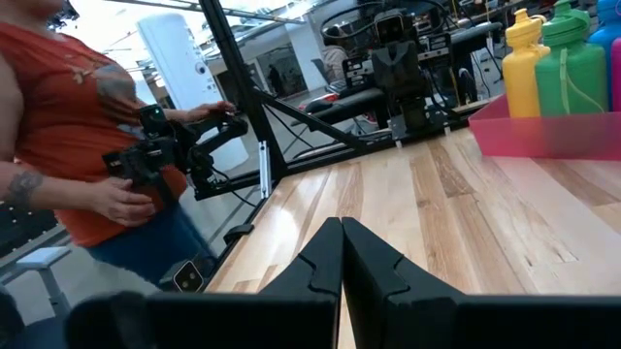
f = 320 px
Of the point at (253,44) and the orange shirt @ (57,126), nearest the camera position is the orange shirt @ (57,126).
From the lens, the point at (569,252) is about 11.7 inches away.
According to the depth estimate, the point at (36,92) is 23.9 inches from the camera.
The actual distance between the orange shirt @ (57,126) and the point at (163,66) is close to 170.7 inches.
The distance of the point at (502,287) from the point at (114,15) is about 215.6 inches.
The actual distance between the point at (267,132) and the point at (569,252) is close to 25.3 inches.
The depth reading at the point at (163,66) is 173.6 inches.
